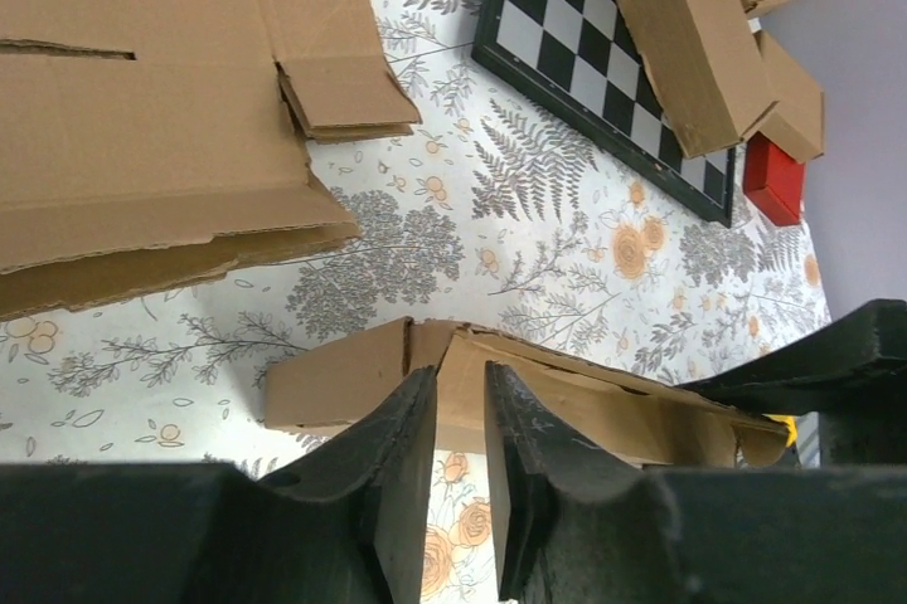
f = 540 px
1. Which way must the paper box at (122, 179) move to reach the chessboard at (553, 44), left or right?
right
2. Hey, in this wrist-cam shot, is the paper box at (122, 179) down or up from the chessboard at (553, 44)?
down
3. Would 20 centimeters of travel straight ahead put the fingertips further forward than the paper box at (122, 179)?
yes
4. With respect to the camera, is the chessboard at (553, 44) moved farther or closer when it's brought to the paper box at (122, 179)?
closer
